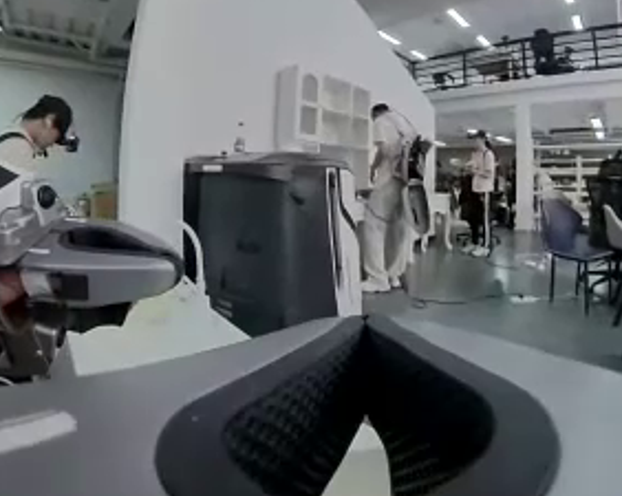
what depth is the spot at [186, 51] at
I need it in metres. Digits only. 1.336
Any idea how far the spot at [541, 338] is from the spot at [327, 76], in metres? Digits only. 2.699
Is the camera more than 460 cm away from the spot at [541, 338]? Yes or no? No
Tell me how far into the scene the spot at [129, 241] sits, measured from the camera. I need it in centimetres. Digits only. 25.3
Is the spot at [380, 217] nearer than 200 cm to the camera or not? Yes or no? No
